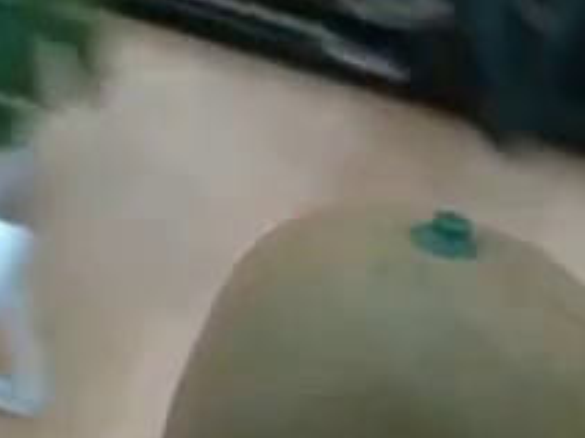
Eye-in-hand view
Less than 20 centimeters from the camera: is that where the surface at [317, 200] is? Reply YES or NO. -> NO
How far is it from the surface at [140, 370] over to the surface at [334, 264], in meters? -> Estimated: 0.41 meters.
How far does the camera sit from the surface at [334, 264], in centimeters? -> Close to 9 centimeters.
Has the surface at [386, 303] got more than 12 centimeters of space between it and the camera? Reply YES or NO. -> NO
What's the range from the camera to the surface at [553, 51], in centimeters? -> Its depth is about 38 centimeters.
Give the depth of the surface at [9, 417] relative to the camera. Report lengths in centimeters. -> About 45 centimeters from the camera.
